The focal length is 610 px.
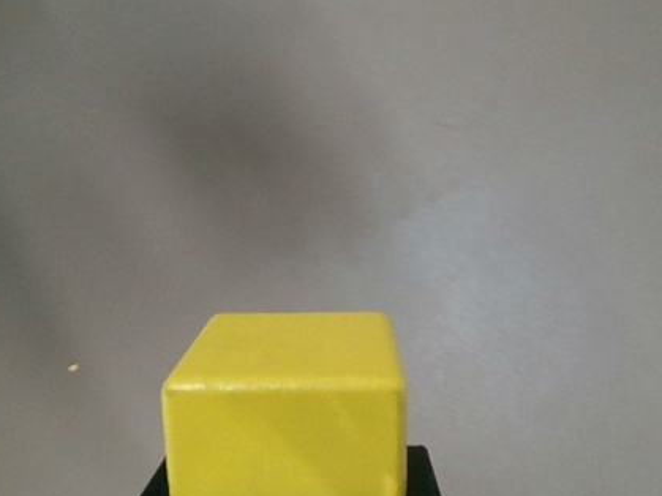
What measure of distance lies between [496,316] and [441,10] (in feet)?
0.65

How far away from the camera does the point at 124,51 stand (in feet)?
1.28

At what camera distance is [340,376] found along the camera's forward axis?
125mm

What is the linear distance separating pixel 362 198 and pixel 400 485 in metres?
0.28

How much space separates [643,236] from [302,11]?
0.26 metres

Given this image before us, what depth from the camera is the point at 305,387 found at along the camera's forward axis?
12.4cm

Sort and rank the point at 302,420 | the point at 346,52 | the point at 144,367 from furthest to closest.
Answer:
the point at 144,367 → the point at 346,52 → the point at 302,420

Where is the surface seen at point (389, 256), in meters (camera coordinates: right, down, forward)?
(0.038, 0.006, 0.397)

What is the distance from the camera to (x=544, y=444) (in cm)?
40.5

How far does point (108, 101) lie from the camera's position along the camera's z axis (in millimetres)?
395

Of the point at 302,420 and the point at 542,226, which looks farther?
the point at 542,226

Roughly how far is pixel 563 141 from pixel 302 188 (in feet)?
0.55

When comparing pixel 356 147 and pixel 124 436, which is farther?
pixel 124 436

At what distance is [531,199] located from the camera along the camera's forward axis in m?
0.39

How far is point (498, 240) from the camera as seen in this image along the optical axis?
39.1 centimetres

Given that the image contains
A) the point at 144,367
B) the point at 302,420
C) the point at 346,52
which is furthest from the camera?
the point at 144,367

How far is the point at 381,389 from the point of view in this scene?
123mm

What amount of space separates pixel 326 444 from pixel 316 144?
0.29 m

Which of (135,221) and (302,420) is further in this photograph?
(135,221)

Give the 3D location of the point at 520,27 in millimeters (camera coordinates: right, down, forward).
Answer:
(117, -136, 375)

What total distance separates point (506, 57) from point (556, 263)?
0.438 feet

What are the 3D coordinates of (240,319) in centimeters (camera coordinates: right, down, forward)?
(-2.5, 2.0, 16.8)

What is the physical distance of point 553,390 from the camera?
401 mm
